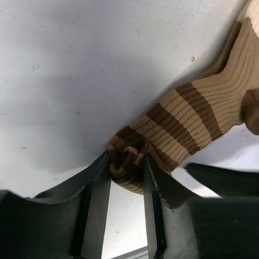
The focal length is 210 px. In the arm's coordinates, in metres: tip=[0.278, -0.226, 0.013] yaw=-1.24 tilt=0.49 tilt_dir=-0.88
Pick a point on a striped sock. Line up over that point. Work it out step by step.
Striped sock: at (128, 159)
Spot straight below the gripper: (126, 156)
Gap right in the image ~ -0.001 m
Gap up in the image ~ 0.003 m
Image right, in the arm's axes = (cos(yaw), sin(yaw)) = (cos(-1.24), sin(-1.24)) = (0.325, -0.946)
Image up, in the arm's axes = (-sin(yaw), cos(yaw)) = (0.946, 0.325)
Move = gap right * image right + gap up * image up = -0.001 * (0.325, -0.946) + 0.003 * (0.946, 0.325) = (0.003, 0.002) m
Target = tip + move = (0.278, -0.226) + (0.003, 0.002) = (0.281, -0.224) m
Length of the move = sqrt(0.003**2 + 0.002**2) = 0.004 m
Already lined up (within 0.02 m)? 0.004 < 0.02, so yes
